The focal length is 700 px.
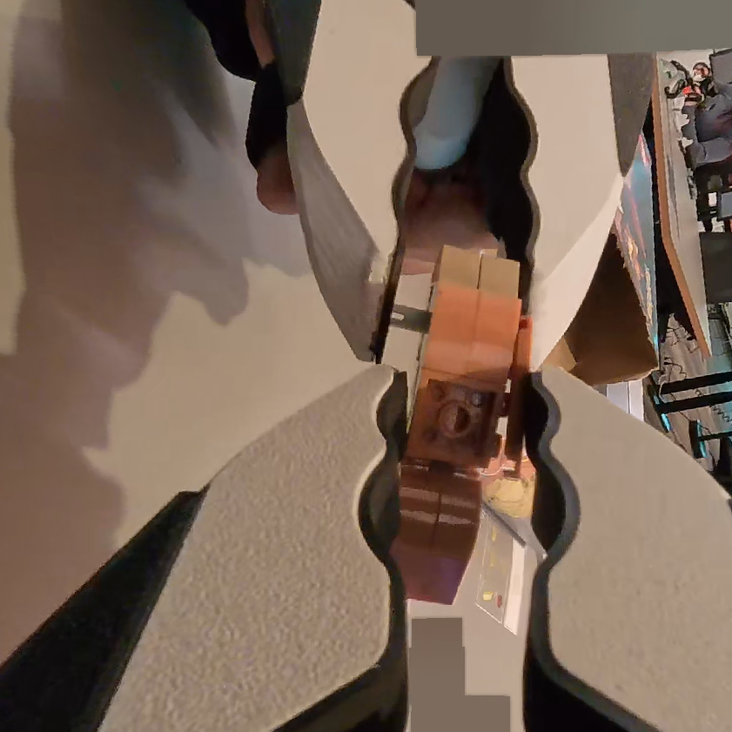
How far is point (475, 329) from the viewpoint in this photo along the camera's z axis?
0.13 m

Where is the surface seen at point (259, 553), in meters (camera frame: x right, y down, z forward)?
(-0.012, 0.023, 0.086)

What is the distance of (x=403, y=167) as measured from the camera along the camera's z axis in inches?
6.07

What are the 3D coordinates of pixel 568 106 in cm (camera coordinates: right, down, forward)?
(5.0, -6.2, 16.8)

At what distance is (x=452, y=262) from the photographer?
0.464 feet

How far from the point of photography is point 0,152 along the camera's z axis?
0.676 feet

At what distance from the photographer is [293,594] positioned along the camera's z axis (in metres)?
0.08

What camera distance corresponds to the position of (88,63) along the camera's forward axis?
23.7 cm

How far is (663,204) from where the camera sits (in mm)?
2419

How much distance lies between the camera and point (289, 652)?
0.07m

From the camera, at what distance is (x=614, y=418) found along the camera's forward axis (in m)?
0.10
